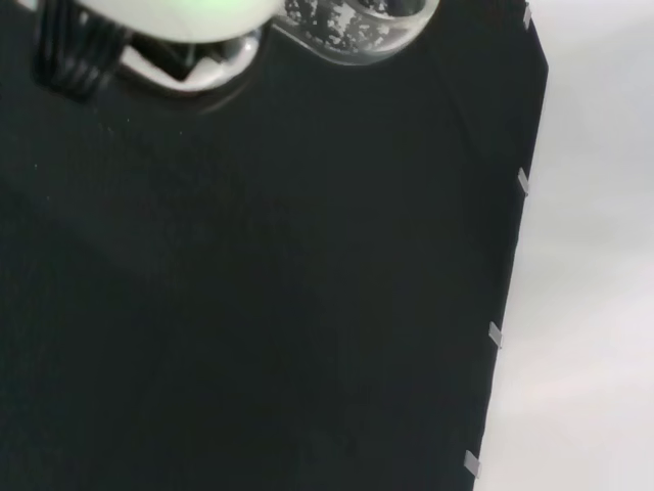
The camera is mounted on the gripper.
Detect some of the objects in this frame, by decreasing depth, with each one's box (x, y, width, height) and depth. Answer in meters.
grey tape piece: [488, 322, 15, 27], 0.803 m
grey tape piece: [464, 451, 17, 28], 0.722 m

